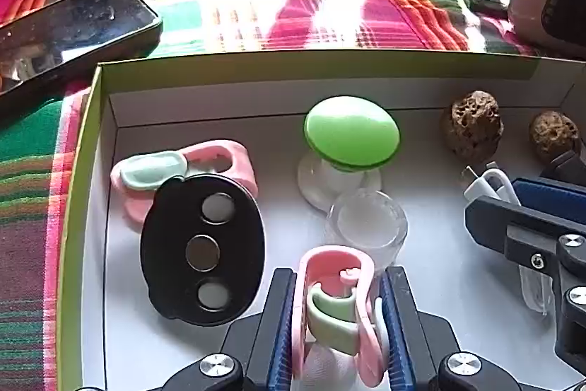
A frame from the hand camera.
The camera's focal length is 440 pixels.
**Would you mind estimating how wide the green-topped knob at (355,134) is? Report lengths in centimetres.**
3.3 centimetres wide.

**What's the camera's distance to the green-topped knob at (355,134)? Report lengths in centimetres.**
14.8 centimetres.

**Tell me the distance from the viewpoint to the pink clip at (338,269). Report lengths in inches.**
It's 4.8 inches away.

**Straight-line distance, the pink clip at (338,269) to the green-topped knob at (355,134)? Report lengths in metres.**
Somewhere around 0.048 metres.

